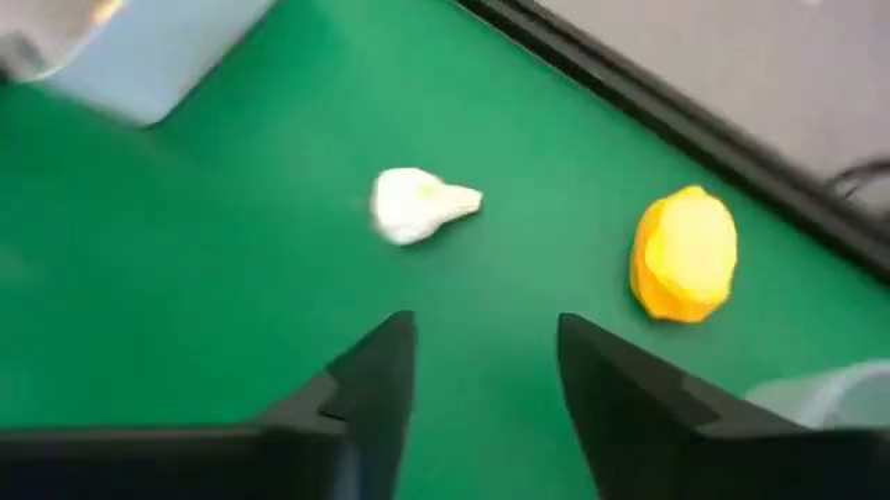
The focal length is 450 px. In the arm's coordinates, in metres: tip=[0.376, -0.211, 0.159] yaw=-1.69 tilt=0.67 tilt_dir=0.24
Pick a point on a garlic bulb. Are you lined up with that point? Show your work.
Garlic bulb: pixel (415, 202)
Spot straight below the gripper: (538, 354)
Offset right in the picture ≈ -0.061 m
Offset up in the picture ≈ 0.082 m
Picture right, in the arm's axes = (cos(yaw), sin(yaw)) = (cos(-1.69), sin(-1.69)) = (-0.119, -0.993)
Picture up, in the arm's axes = (-sin(yaw), cos(yaw)) = (0.993, -0.119)
Move = offset right × picture right + offset up × picture up = -0.061 × (-0.119, -0.993) + 0.082 × (0.993, -0.119) = (0.089, 0.051) m
Target = tip + move = (0.376, -0.211) + (0.089, 0.051) = (0.465, -0.160) m
Distance to move = √(0.089² + 0.051²) = 0.103 m
Lined up (within 0.02 m)? 0.103 ≥ 0.02, so no
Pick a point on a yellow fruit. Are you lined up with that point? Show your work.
Yellow fruit: pixel (684, 256)
Spot straight below the gripper: (538, 354)
Offset right in the picture ≈ 0.074 m
Offset up in the picture ≈ 0.044 m
Picture right, in the arm's axes = (cos(yaw), sin(yaw)) = (cos(-1.69), sin(-1.69)) = (-0.119, -0.993)
Picture up, in the arm's axes = (-sin(yaw), cos(yaw)) = (0.993, -0.119)
Move = offset right × picture right + offset up × picture up = 0.074 × (-0.119, -0.993) + 0.044 × (0.993, -0.119) = (0.035, -0.079) m
Target = tip + move = (0.376, -0.211) + (0.035, -0.079) = (0.411, -0.290) m
Distance to move = √(0.035² + (-0.079)²) = 0.086 m
Lined up (within 0.02 m)? 0.086 ≥ 0.02, so no
